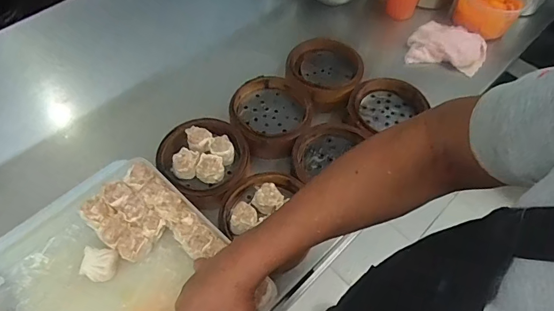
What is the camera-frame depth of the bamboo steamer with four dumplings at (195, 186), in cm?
64.8
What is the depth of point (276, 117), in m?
0.67
